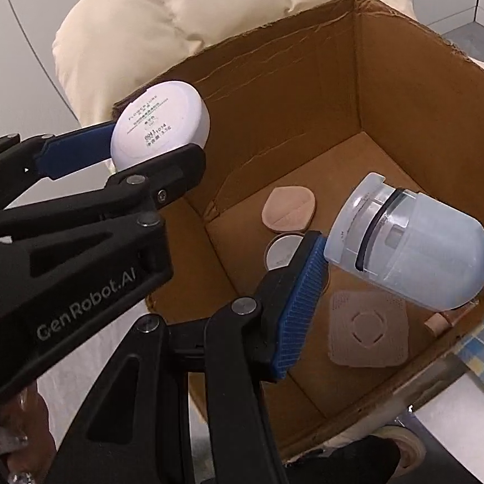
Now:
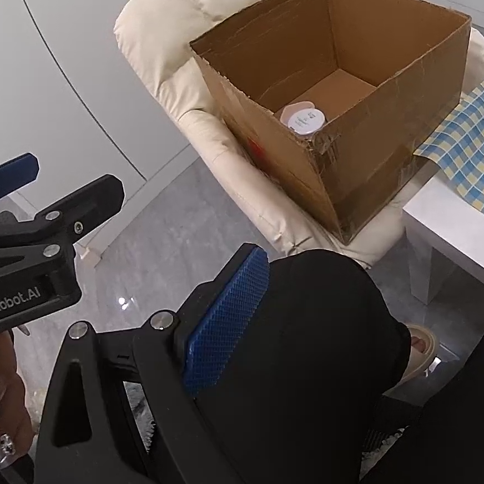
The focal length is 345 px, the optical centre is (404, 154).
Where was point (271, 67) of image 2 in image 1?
[255, 133]
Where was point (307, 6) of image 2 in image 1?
[321, 46]
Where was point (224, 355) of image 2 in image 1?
on the gripper
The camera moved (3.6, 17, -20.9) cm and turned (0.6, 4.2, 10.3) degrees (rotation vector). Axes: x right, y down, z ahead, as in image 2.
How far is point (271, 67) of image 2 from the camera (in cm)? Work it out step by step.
Match in image 1: (255, 133)
Lens distortion: too large to triangulate
Estimated depth ≈ 57.2 cm
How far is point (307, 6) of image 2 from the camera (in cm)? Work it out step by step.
Match in image 1: (321, 46)
Lens distortion: too large to triangulate
Estimated depth ≈ 56.1 cm
